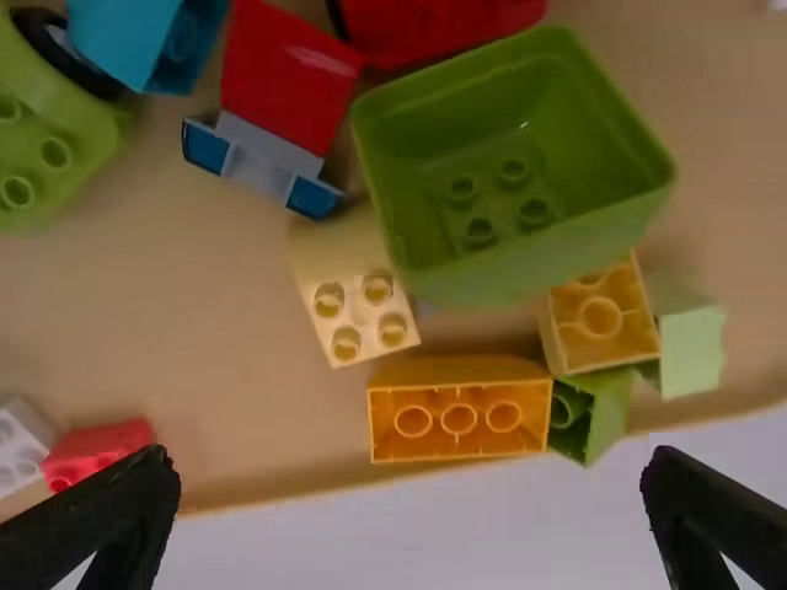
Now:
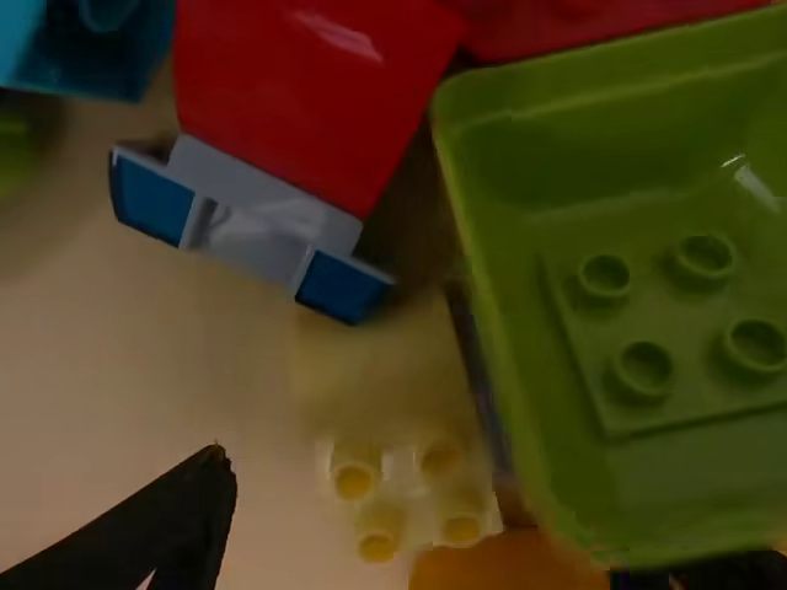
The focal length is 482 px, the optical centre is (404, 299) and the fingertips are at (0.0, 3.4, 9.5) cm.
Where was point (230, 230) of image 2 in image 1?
[249, 164]
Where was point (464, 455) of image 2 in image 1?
[390, 292]
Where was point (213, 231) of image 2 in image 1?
[239, 165]
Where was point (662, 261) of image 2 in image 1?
[491, 176]
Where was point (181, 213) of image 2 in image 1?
[222, 155]
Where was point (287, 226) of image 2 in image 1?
[281, 162]
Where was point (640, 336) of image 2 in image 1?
[476, 215]
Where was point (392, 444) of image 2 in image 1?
[349, 287]
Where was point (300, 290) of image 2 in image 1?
[289, 200]
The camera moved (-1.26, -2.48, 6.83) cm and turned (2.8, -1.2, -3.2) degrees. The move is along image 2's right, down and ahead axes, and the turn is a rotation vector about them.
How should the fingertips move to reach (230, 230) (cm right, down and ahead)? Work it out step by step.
Match in image 1: (249, 164)
Lens distortion: small
Without the rotation = (249, 164) rotated by (-2.8, 1.2, 3.2) degrees = (269, 182)
Shift in y = 182 − 230 = -48 px
Pixels from centre = 182 − 299 = -117 px
Depth = (focal length × move down − pixels from centre × move ahead) ÷ shift = (482 × (-2.48) − (-117) × 6.83) ÷ (-48) = (-1195.36 − (-799.11)) ÷ (-48) = -396.25 ÷ (-48) = 8.3 cm
Right of the camera = (x − centre x) × depth ÷ focal length = (230 − 404) × 8.3 ÷ 482 = -3.0 cm
Down from the camera = (y − centre y) × depth ÷ focal length = (230 − 299) × 8.3 ÷ 482 = -1.2 cm
From the fingertips = (right, down, depth) − fingertips = (-3.0, -1.2, 8.3) − (0.0, 3.4, 9.5) = (-3.0, -4.6, -1.2) cm
Between the fingers? no
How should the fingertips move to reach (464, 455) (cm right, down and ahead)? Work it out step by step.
Match in image 1: (390, 292)
Lens distortion: small
Without the rotation = (390, 292) rotated by (-2.8, 1.2, 3.2) degrees = (400, 315)
Shift in y = 315 − 455 = -140 px
Pixels from centre = 315 − 299 = 16 px
Depth = (focal length × move down − pixels from centre × move ahead) ÷ shift = (482 × (-2.48) − 16 × 6.83) ÷ (-140) = (-1195.36 − 109.28) ÷ (-140) = -1304.64 ÷ (-140) = 9.3 cm
Right of the camera = (x − centre x) × depth ÷ focal length = (464 − 404) × 9.3 ÷ 482 = 1.2 cm
Down from the camera = (y − centre y) × depth ÷ focal length = (455 − 299) × 9.3 ÷ 482 = 3.0 cm
From the fingertips = (right, down, depth) − fingertips = (1.2, 3.0, 9.3) − (0.0, 3.4, 9.5) = (1.2, -0.4, -0.2) cm
Between the fingers? yes
